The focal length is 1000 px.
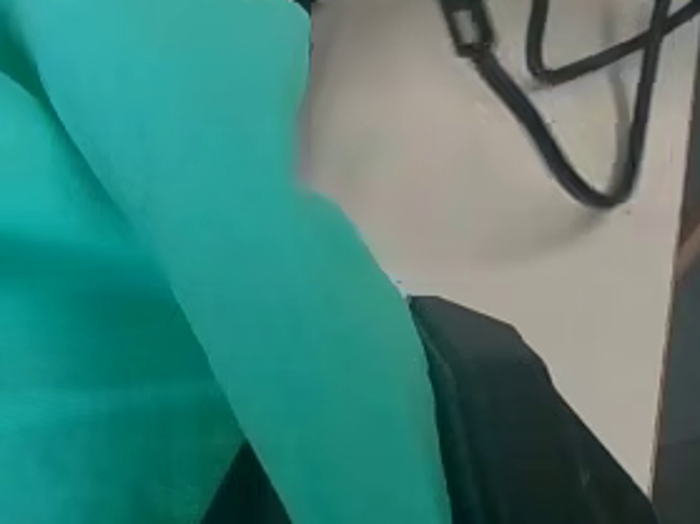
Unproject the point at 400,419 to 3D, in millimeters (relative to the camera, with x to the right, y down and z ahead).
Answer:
(3, 11, 70)

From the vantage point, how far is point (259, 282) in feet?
0.250

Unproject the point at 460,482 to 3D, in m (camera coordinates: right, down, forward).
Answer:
(0.007, 0.015, 0.067)

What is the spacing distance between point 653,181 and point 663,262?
0.032m

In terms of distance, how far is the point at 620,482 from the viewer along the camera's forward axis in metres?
0.067

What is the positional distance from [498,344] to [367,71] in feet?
0.815

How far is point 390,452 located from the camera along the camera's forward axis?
0.068m

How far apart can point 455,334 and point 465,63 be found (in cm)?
26.5

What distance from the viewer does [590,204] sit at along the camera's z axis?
0.983 ft

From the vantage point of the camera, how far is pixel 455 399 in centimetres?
7.1

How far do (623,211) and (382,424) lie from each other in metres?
0.251

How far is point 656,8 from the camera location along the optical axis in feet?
1.184

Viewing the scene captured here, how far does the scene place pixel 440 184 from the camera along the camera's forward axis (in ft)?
0.959

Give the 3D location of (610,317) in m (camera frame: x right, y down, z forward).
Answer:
(0.072, 0.015, 0.279)

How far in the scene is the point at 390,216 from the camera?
11.00 inches

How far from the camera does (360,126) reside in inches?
11.74
